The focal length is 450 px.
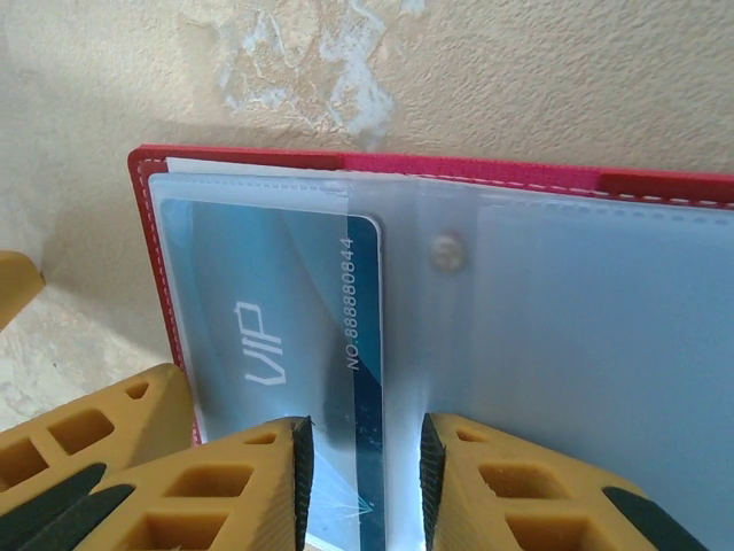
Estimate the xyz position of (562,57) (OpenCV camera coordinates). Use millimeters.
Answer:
(28, -30, 64)

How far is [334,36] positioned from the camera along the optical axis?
80 millimetres

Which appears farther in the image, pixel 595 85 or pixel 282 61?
pixel 282 61

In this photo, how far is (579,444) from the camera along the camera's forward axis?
0.251ft

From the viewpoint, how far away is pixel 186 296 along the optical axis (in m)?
0.11

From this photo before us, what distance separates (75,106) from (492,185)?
120mm

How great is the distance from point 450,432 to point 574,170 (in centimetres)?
4.9

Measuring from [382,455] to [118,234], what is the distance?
10.1 centimetres

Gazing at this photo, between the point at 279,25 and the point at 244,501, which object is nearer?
the point at 244,501

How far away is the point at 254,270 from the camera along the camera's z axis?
9.5cm

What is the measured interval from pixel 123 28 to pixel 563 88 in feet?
0.33

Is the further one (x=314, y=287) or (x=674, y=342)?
(x=314, y=287)

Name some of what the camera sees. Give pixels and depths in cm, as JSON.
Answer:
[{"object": "VIP card", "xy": [264, 310], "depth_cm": 9.7}, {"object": "sleeve", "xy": [551, 344], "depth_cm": 7.3}, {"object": "card holder", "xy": [155, 230], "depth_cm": 10.7}]

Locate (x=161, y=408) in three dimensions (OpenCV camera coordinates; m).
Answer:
(-0.046, 0.031, 0.103)

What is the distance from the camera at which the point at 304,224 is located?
86mm

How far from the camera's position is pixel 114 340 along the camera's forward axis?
0.524 ft

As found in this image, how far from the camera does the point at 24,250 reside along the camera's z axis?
0.17 m

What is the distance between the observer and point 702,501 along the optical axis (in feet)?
0.23
